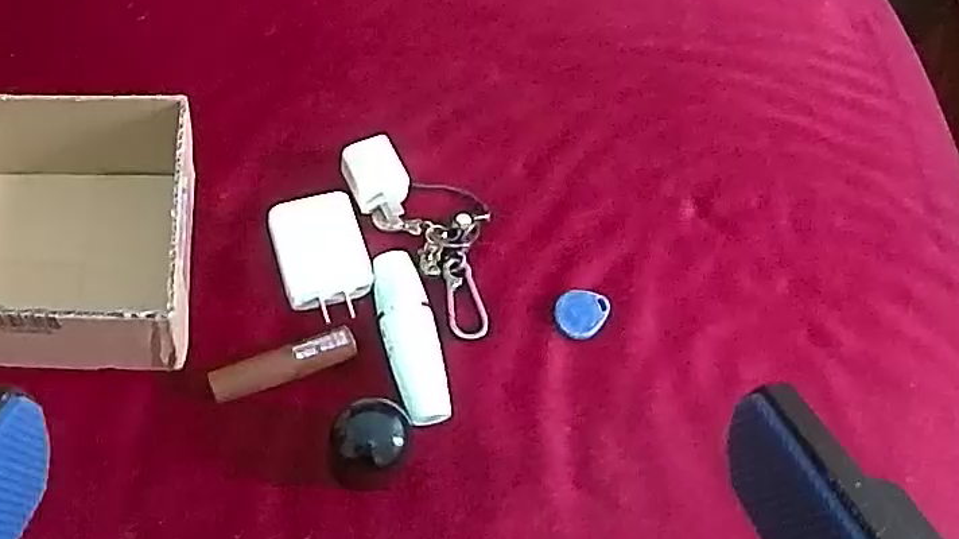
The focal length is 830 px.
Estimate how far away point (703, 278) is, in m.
0.450
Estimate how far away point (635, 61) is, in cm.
53.0
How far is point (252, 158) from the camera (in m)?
0.458
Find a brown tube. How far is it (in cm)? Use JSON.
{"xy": [323, 351], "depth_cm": 38.6}
